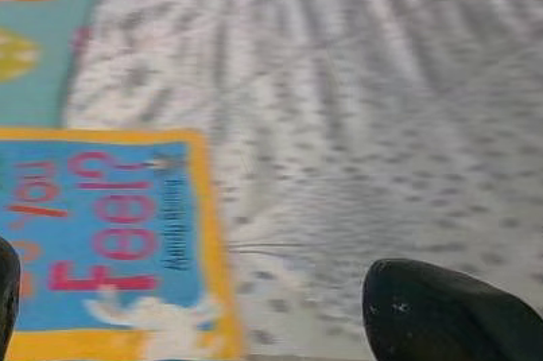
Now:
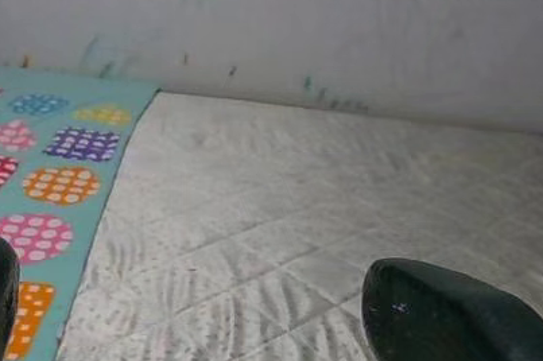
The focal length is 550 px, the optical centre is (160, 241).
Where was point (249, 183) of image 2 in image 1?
out of view
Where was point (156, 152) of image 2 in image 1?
out of view
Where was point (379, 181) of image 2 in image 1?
out of view
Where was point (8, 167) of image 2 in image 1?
out of view
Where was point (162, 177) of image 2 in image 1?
out of view
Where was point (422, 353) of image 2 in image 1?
on the gripper
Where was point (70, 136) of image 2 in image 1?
out of view
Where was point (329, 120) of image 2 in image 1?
out of view
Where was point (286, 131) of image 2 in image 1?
out of view
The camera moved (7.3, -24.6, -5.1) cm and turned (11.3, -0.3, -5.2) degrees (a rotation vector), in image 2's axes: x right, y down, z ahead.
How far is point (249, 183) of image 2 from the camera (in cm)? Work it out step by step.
Same point in image 1: out of view, so can't triangulate
Depth by eye ~ 94.9 cm
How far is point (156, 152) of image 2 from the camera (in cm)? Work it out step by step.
Same point in image 1: out of view, so can't triangulate
Depth by eye ~ 102.8 cm
